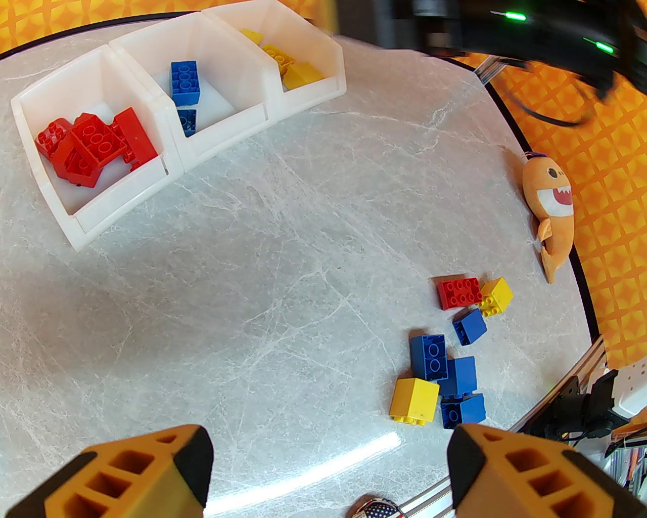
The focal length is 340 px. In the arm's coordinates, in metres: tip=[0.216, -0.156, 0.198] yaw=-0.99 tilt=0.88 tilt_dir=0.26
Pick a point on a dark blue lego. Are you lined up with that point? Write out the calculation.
Dark blue lego: pixel (185, 85)
Spot straight below the gripper: (222, 401)
Gap right in the image ≈ -0.082 m
Gap up in the image ≈ 0.314 m
Image right, in the arm's axes = (cos(yaw), sin(yaw)) = (cos(-0.99), sin(-0.99)) = (0.549, -0.836)
Image up, in the arm's axes = (-sin(yaw), cos(yaw)) = (0.836, 0.549)
Move = gap right × image right + gap up × image up = -0.082 × (0.549, -0.836) + 0.314 × (0.836, 0.549) = (0.217, 0.241) m
Goal = tip + move = (0.216, -0.156) + (0.217, 0.241) = (0.433, 0.085) m
Distance to move = √(0.217² + 0.241²) = 0.324 m
Lined up (within 0.02 m)? 0.324 ≥ 0.02, so no
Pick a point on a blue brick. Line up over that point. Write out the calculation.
Blue brick: pixel (427, 348)
Spot straight below the gripper: (222, 401)
Gap right in the image ≈ 0.195 m
Gap up in the image ≈ 0.048 m
Image right, in the arm's axes = (cos(yaw), sin(yaw)) = (cos(-0.99), sin(-0.99)) = (0.549, -0.836)
Image up, in the arm's axes = (-sin(yaw), cos(yaw)) = (0.836, 0.549)
Move = gap right × image right + gap up × image up = 0.195 × (0.549, -0.836) + 0.048 × (0.836, 0.549) = (0.147, -0.137) m
Goal = tip + move = (0.216, -0.156) + (0.147, -0.137) = (0.363, -0.293) m
Distance to move = √(0.147² + (-0.137)²) = 0.201 m
Lined up to begin with (within 0.02 m)? 0.201 ≥ 0.02, so no
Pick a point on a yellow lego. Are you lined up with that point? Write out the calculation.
Yellow lego: pixel (414, 401)
Spot straight below the gripper: (222, 401)
Gap right in the image ≈ 0.167 m
Gap up in the image ≈ -0.004 m
Image right, in the arm's axes = (cos(yaw), sin(yaw)) = (cos(-0.99), sin(-0.99)) = (0.549, -0.836)
Image up, in the arm's axes = (-sin(yaw), cos(yaw)) = (0.836, 0.549)
Move = gap right × image right + gap up × image up = 0.167 × (0.549, -0.836) + (-0.004) × (0.836, 0.549) = (0.088, -0.142) m
Goal = tip + move = (0.216, -0.156) + (0.088, -0.142) = (0.304, -0.298) m
Distance to move = √(0.088² + (-0.142)²) = 0.167 m
Lined up (within 0.02 m)? 0.167 ≥ 0.02, so no
